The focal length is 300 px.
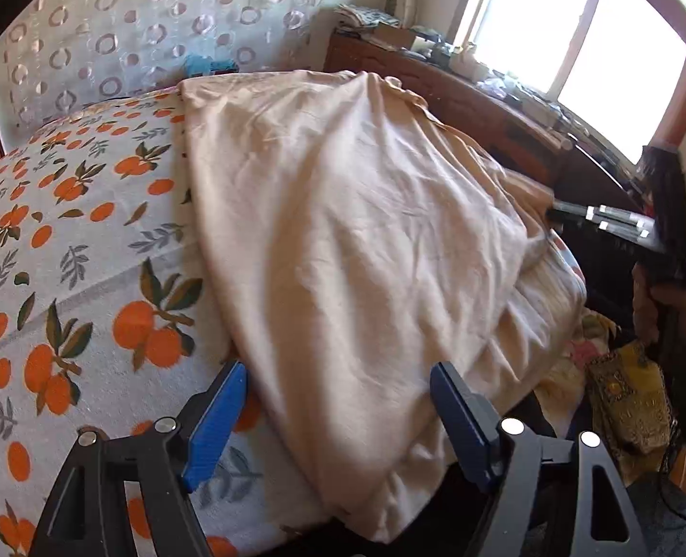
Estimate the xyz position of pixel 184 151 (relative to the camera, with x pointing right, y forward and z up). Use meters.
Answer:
(-0.129, 0.206, 0.106)

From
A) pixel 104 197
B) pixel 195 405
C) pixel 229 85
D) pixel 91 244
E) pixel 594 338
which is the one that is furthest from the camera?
pixel 594 338

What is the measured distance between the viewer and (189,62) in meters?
1.29

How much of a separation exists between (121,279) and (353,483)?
14.4 cm

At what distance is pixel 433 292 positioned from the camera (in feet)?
0.48

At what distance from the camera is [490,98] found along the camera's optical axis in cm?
103.1

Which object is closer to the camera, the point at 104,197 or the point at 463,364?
the point at 463,364

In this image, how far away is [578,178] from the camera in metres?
0.55

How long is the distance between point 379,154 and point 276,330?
0.556 feet

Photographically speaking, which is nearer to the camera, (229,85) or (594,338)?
(229,85)

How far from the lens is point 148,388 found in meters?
0.10

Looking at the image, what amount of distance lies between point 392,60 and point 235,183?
5.562ft

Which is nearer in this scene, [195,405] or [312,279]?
[195,405]

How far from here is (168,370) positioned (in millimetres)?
106

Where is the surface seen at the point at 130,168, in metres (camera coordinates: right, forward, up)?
(-0.167, 0.182, 0.090)

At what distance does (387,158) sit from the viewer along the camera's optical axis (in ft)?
0.73

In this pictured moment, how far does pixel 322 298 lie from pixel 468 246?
0.338 feet

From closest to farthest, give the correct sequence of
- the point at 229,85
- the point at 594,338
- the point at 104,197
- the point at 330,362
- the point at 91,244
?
the point at 330,362 → the point at 91,244 → the point at 104,197 → the point at 229,85 → the point at 594,338

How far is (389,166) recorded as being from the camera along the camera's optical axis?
0.21 meters

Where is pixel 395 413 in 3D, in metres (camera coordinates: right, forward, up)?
(0.021, 0.108, -0.053)

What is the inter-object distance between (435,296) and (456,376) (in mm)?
55

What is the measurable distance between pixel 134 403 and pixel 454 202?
220mm

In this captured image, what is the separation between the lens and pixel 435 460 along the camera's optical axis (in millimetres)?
102
